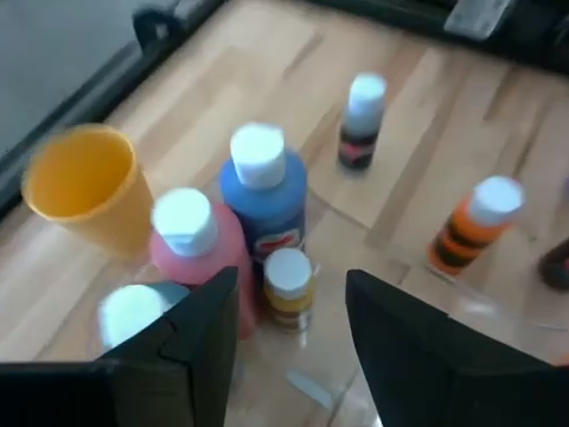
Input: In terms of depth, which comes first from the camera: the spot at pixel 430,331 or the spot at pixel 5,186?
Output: spot at pixel 430,331
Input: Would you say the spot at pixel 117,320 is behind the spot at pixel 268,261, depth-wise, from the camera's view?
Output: nope
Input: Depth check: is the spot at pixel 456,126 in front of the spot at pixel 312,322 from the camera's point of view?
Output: nope
